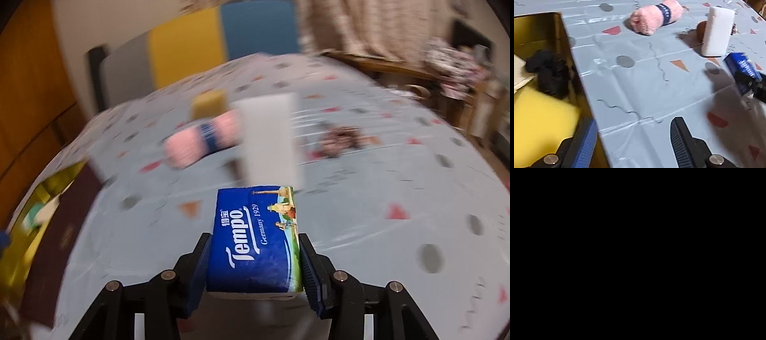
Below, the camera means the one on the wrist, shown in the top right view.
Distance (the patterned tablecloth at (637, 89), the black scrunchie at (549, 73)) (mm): 120
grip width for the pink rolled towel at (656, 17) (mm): 47
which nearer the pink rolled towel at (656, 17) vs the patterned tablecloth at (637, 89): patterned tablecloth
